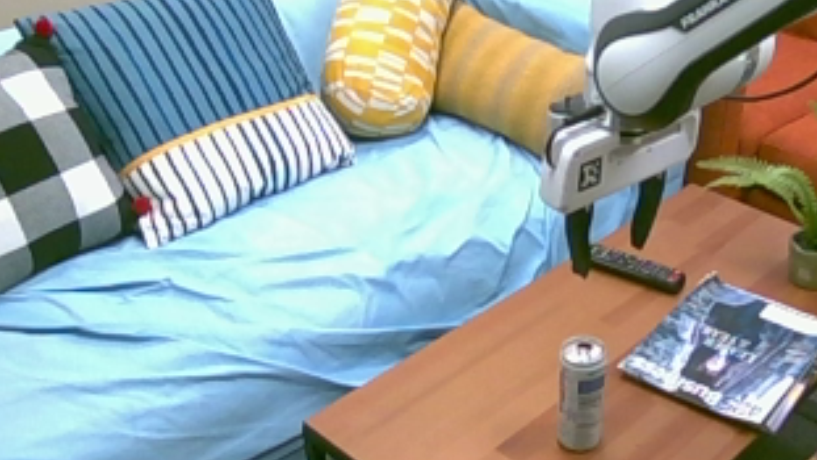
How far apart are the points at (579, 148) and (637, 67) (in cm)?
15.7
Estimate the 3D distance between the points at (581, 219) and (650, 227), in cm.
11.6
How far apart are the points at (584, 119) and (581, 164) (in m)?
0.042
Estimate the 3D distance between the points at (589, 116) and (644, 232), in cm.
19.0
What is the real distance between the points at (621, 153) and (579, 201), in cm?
6.6
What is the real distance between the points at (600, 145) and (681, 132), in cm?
12.4
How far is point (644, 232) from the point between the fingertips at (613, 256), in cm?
4.4
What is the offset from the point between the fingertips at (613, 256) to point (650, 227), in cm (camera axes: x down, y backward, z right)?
-3.2, -0.4, 4.0
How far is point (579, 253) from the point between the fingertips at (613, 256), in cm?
5.7
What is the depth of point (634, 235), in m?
1.152
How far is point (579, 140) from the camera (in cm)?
98.1
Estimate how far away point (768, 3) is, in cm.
76.1
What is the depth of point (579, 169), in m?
0.997
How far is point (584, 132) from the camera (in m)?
0.993
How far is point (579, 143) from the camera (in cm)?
98.1
